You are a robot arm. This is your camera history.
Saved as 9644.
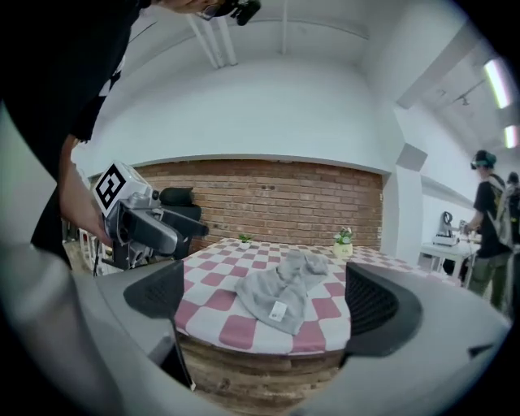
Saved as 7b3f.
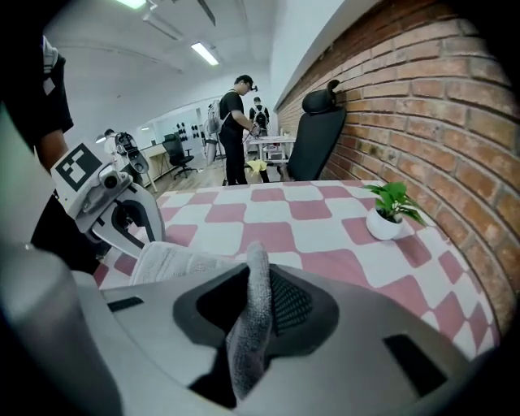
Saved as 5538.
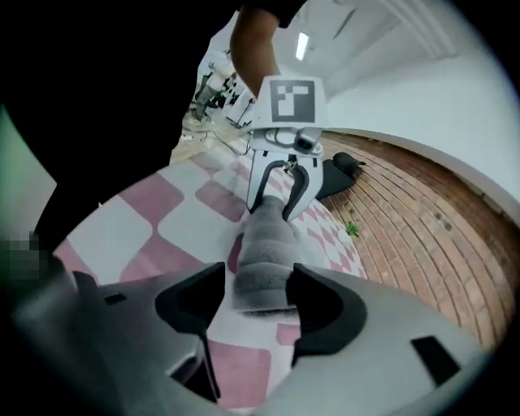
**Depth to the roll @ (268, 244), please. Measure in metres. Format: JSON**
{"estimate_m": 0.118}

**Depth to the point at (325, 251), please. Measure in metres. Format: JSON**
{"estimate_m": 0.316}

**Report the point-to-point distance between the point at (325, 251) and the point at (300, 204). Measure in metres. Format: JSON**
{"estimate_m": 0.232}

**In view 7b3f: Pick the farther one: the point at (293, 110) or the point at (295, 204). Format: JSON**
{"estimate": "point at (293, 110)"}

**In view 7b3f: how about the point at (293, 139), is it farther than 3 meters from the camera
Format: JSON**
{"estimate": false}

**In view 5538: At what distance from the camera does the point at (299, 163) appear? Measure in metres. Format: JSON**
{"estimate_m": 0.163}

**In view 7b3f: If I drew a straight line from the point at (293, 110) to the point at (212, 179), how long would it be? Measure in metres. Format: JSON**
{"estimate_m": 1.979}

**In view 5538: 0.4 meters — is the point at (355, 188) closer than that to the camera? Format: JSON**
{"estimate": false}

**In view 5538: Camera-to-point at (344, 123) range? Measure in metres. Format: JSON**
{"estimate_m": 1.220}

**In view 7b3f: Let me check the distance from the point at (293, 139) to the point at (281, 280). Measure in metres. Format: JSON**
{"estimate_m": 1.522}

